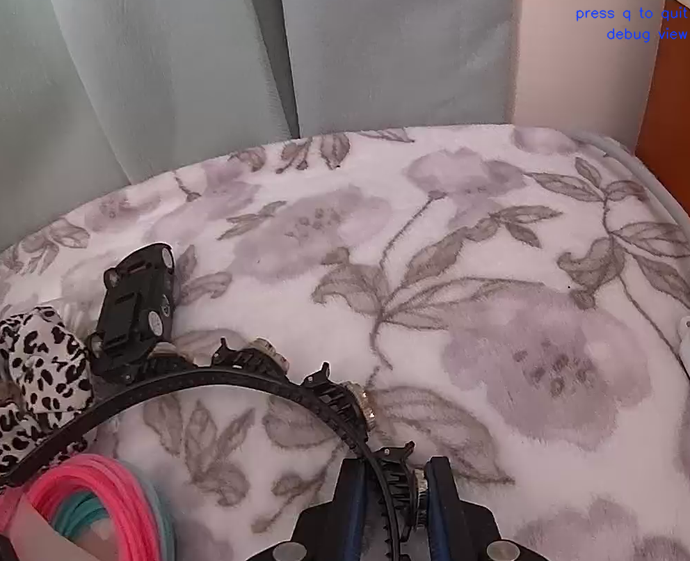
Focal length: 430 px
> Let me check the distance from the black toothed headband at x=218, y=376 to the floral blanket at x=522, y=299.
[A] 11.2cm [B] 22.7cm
A
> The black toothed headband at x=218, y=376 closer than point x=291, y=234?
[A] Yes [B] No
A
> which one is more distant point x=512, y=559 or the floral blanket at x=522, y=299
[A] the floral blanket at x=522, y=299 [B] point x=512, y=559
A
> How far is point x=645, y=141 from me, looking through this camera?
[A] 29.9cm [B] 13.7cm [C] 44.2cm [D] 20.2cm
D
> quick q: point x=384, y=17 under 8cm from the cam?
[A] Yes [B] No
B
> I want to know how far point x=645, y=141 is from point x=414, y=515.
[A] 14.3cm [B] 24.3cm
B
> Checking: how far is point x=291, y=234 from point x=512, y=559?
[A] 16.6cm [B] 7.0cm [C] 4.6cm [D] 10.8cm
A
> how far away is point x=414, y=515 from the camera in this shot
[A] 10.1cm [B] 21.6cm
A
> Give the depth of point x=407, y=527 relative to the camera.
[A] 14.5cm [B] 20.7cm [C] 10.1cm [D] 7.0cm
C
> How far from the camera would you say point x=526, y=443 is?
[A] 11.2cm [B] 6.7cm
A
